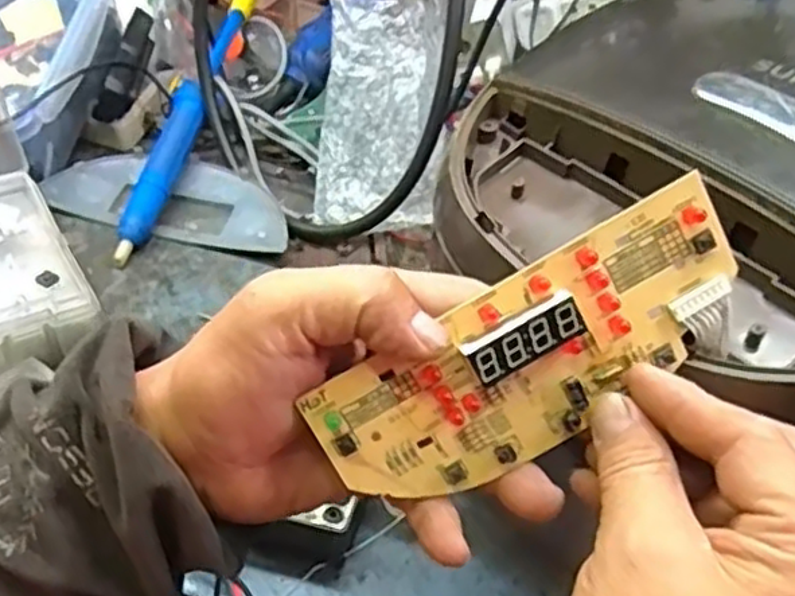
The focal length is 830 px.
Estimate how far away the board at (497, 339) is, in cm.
28.5
